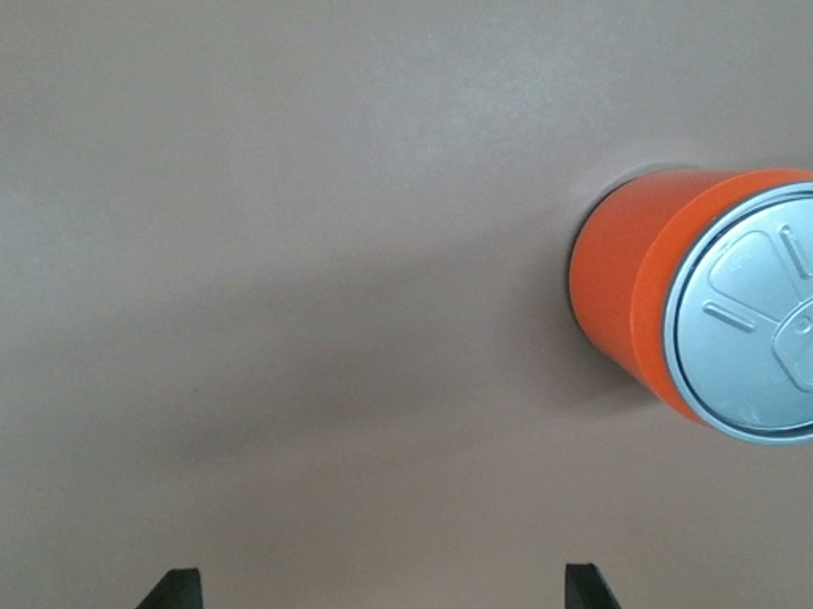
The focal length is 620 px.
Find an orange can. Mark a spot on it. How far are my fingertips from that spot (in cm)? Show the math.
Where the fingertips would meet: at (384, 574), depth ≈ 16.4 cm
Orange can: at (759, 296), depth ≈ 37.1 cm
Forward = object depth - fingertip depth = 37.1 - 16.4 = 20.7 cm
Right of the fingertips ≈ 21.4 cm
Down from the fingertips ≈ -9.3 cm
Straight-line distance = √(forward² + right² + down²) = √(20.7² + 21.4² + (-9.3)²) = 31.2 cm
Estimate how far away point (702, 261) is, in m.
0.366
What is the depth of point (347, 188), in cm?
54.5
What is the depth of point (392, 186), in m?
0.546
